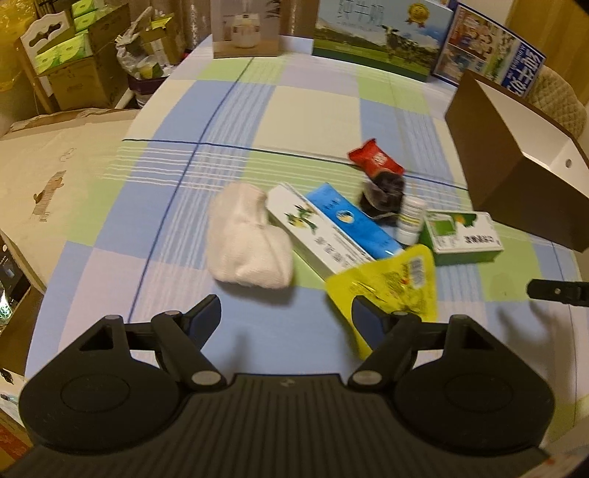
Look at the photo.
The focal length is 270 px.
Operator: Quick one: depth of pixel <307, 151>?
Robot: ~34.3 cm
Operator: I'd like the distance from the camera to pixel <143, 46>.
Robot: ~75.7 cm
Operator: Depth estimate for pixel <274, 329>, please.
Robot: ~22.5 cm
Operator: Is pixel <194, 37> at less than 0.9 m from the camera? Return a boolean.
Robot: False
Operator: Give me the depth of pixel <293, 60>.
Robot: ~48.3 cm
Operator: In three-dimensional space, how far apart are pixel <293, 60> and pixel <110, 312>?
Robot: ~54.0 cm
